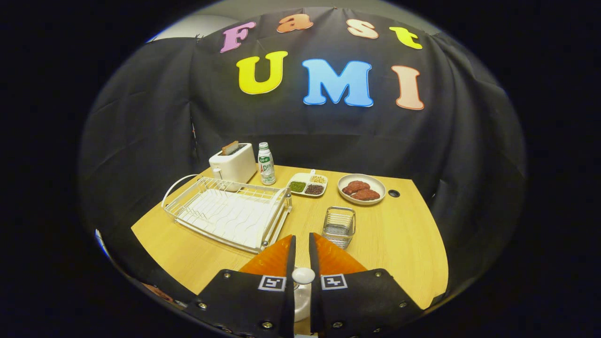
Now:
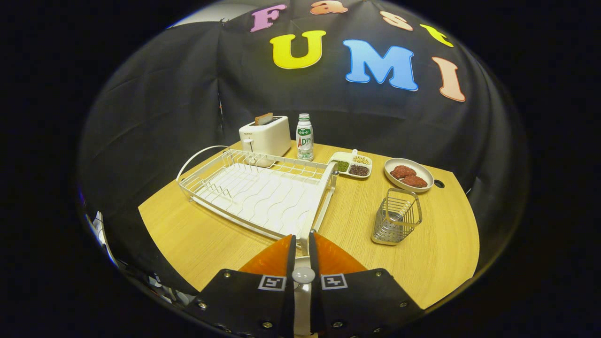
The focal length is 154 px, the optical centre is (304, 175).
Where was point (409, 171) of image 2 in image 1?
[363, 185]
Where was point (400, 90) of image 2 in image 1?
[355, 107]
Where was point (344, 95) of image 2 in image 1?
[303, 117]
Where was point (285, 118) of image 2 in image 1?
[249, 145]
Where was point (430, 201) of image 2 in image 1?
[381, 211]
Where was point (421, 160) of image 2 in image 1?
[378, 172]
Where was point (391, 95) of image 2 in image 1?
[346, 113]
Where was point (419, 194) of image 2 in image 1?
[369, 206]
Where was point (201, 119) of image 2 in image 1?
[177, 143]
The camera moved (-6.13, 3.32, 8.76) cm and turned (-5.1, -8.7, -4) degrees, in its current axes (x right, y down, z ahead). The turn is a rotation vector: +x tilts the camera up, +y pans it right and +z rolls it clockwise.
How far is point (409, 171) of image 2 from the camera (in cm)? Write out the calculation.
In image 1: (363, 185)
Lens distortion: too large to triangulate
Depth by eye ≈ 47.7 cm
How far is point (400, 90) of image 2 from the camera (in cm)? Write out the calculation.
In image 1: (355, 107)
Lens distortion: too large to triangulate
Depth by eye ≈ 48.9 cm
